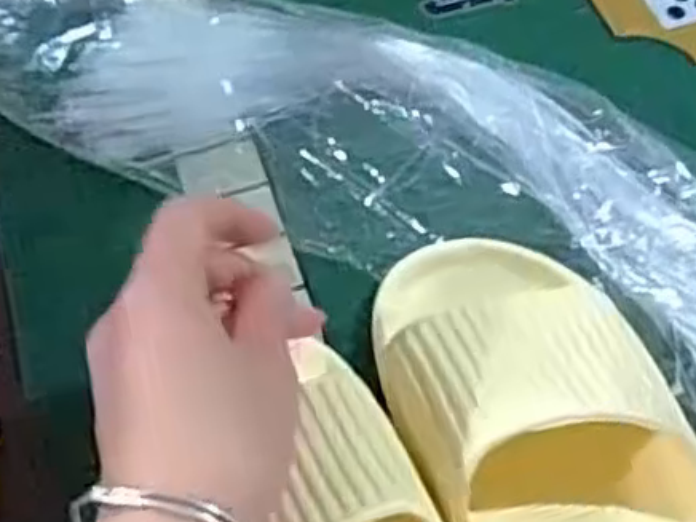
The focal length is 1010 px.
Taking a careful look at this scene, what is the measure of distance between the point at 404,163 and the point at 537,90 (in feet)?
0.25

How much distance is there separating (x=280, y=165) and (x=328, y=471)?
190 mm

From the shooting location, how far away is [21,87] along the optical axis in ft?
1.70

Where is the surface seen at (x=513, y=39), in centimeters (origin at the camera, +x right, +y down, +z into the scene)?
(9.0, -12.1, 54.0)

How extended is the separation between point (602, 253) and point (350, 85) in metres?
0.15

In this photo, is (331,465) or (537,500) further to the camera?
(537,500)

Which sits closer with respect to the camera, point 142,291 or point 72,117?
point 142,291

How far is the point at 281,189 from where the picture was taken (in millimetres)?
482

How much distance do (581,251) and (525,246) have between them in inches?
1.05

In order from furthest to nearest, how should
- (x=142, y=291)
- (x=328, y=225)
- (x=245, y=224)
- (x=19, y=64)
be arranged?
(x=19, y=64)
(x=328, y=225)
(x=245, y=224)
(x=142, y=291)

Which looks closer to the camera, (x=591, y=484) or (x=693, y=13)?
(x=591, y=484)

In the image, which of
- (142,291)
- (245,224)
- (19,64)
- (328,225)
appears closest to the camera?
(142,291)

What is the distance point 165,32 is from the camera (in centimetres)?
52.0

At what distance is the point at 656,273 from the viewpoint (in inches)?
16.80

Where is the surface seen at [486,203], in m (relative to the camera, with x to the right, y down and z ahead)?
(0.064, -0.027, 0.468)

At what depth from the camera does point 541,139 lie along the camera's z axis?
1.556ft

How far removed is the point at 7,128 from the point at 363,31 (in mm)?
178

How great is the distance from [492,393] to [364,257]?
0.13 meters

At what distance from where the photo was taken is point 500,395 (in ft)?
1.14

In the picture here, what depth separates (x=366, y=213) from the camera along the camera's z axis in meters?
0.47

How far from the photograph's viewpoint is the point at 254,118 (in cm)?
49.7

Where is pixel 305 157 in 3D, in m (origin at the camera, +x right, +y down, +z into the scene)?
(-0.020, -0.050, 0.486)

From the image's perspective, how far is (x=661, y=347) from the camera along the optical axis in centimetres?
41.5
